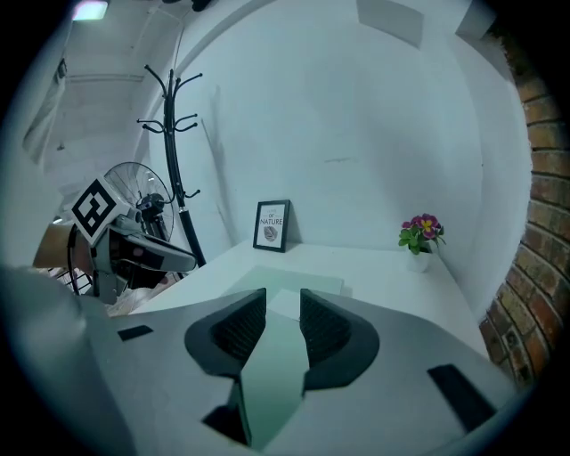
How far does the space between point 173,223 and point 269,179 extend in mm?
1309

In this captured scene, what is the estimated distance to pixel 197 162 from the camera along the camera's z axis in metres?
0.733

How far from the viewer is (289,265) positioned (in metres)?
0.419

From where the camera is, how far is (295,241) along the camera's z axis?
0.562 meters

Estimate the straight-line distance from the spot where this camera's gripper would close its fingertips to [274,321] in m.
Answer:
0.149

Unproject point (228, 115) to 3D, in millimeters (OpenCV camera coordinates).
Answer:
(-268, -530, 519)

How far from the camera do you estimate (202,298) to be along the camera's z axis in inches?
12.50

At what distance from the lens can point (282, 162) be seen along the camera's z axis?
48.2 centimetres

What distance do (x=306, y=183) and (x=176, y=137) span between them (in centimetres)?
112.0

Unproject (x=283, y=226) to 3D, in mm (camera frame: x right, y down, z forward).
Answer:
(-1, 7, 506)

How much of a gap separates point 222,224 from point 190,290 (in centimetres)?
48.8

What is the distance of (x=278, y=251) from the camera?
1.638 ft

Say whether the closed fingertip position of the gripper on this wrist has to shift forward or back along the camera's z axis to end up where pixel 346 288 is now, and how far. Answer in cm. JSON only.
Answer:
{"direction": "forward", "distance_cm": 18.6}

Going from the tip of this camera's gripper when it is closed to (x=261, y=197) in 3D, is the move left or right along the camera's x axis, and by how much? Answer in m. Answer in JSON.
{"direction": "left", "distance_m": 0.091}

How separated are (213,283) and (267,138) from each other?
55.8 centimetres

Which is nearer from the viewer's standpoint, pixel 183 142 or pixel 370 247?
pixel 370 247

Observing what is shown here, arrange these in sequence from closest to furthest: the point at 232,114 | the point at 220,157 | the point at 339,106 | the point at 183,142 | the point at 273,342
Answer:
the point at 273,342 < the point at 339,106 < the point at 232,114 < the point at 220,157 < the point at 183,142

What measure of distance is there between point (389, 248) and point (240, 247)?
59.2 centimetres

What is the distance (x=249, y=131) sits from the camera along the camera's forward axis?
19.67 inches

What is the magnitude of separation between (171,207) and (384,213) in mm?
1621

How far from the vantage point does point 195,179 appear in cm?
79.5

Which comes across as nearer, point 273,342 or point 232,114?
point 273,342

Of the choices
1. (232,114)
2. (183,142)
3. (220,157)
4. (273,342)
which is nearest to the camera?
(273,342)

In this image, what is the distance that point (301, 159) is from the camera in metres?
0.446

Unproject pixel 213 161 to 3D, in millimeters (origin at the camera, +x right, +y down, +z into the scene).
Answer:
(-391, -351, 659)

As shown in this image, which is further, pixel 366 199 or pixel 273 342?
pixel 366 199

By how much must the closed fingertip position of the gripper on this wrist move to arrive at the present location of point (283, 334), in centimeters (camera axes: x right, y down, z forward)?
(0.7, 12.0, 7.2)
